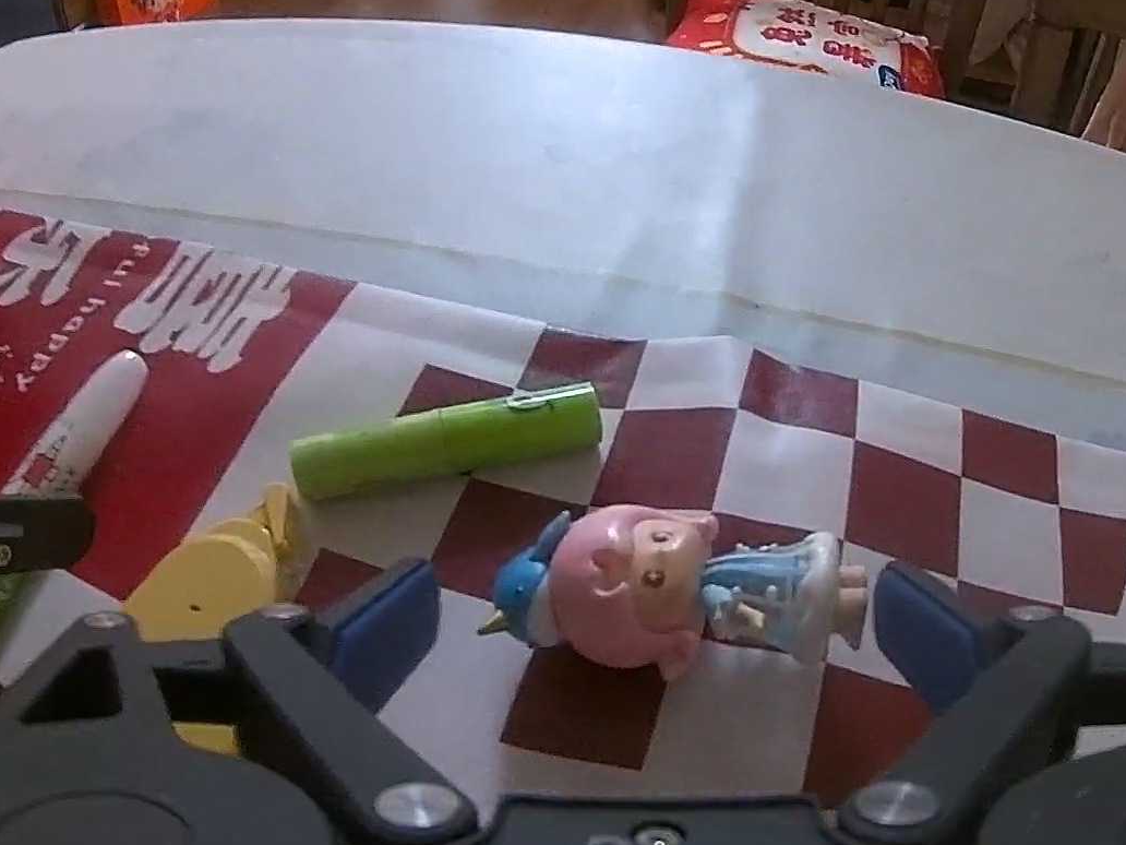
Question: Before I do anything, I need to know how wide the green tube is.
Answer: 1.8 centimetres

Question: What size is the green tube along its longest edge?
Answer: 8.1 centimetres

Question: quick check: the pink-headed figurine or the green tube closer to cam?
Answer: The pink-headed figurine

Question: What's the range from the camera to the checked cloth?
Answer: 20.5 centimetres

